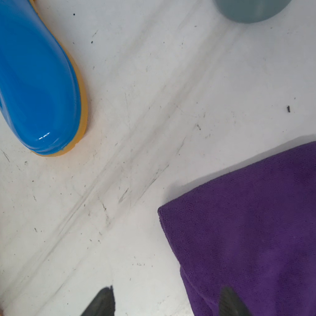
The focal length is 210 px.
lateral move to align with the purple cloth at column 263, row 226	7.3 cm to the right
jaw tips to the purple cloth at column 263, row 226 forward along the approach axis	6.8 cm
